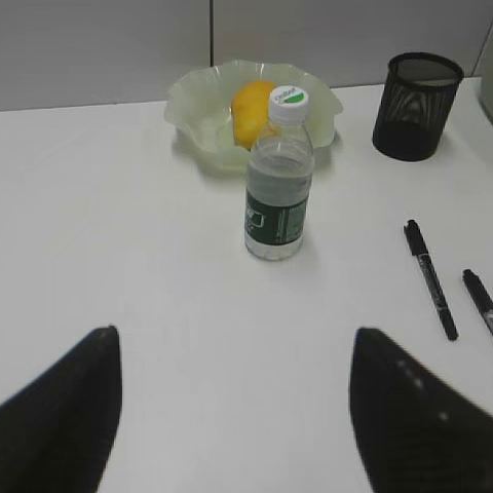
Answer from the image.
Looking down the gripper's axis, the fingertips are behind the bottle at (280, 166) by 31.4 cm.
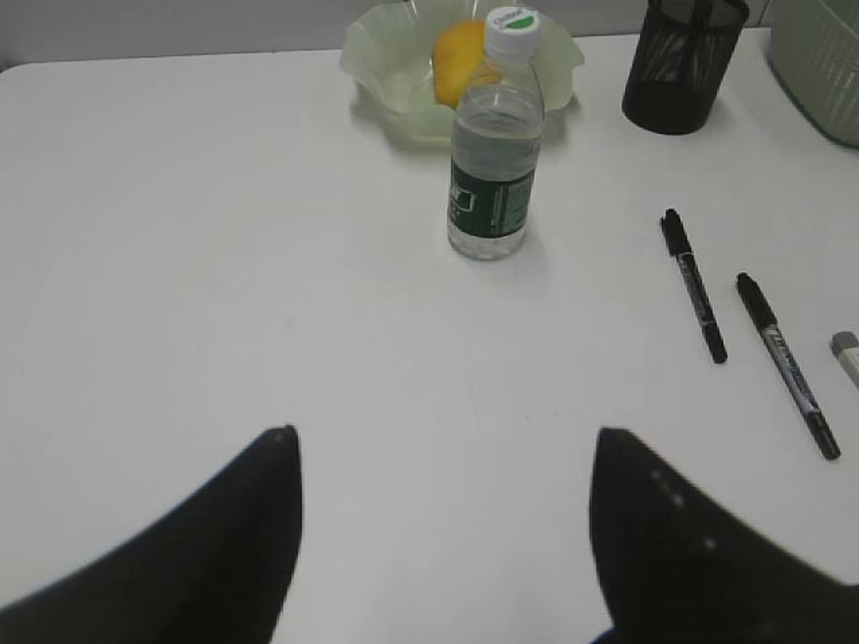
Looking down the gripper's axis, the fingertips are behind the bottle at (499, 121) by 31.7 cm.
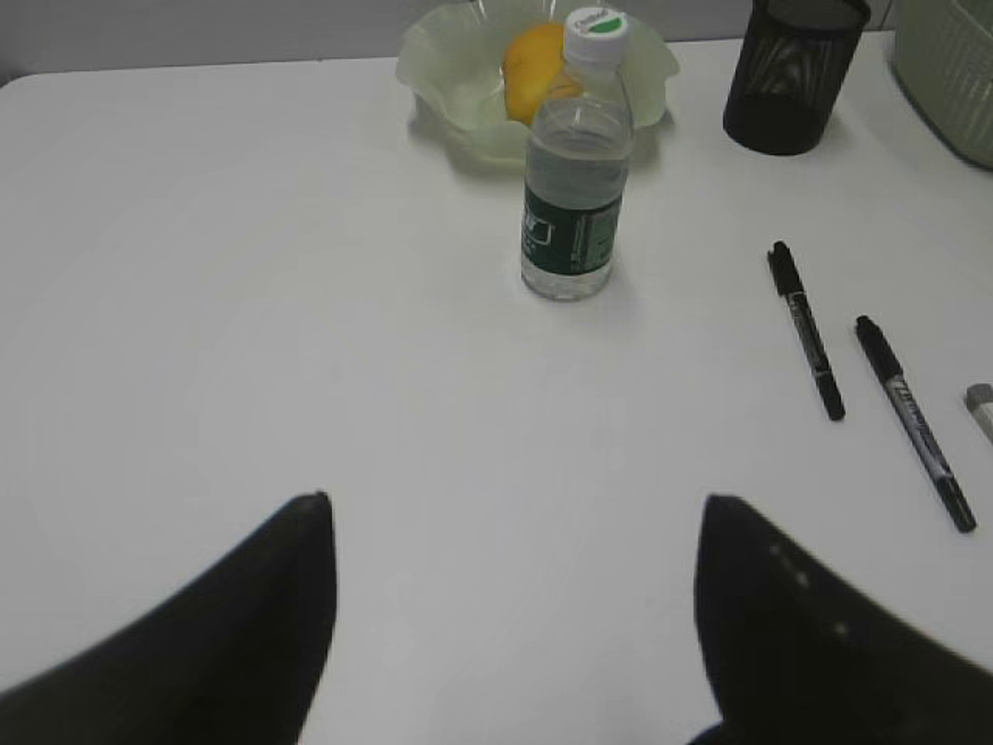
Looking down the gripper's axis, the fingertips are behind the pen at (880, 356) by 32.6 cm.
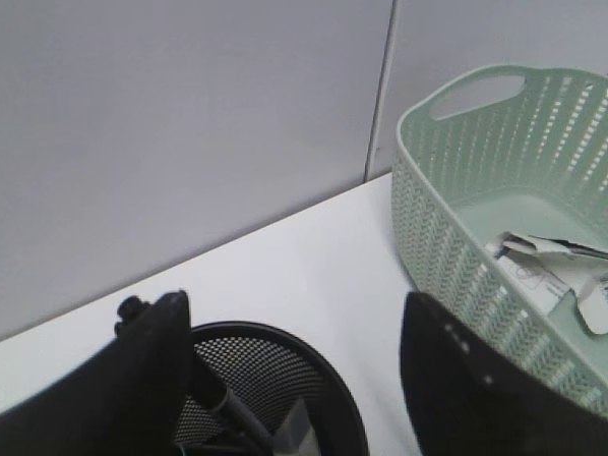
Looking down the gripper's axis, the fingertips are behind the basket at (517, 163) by 22.0 cm.
